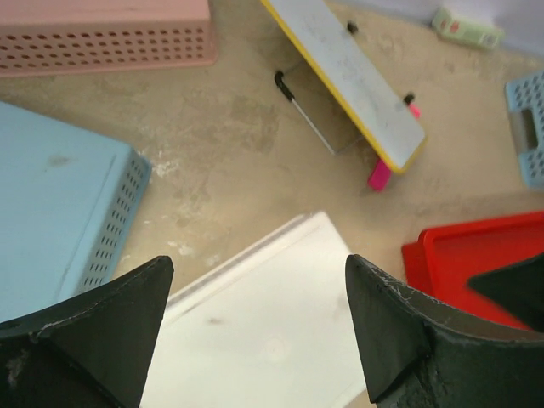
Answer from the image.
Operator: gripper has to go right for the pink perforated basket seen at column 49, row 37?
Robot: No.
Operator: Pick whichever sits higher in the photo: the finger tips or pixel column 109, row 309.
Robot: The finger tips.
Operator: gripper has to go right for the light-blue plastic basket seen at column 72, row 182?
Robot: No.
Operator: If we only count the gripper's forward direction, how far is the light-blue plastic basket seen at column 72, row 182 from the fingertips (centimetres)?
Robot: About 15.9 cm.
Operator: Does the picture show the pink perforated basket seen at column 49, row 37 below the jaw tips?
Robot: No.
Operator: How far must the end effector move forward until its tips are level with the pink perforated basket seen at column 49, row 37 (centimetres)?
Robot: About 31.6 cm.
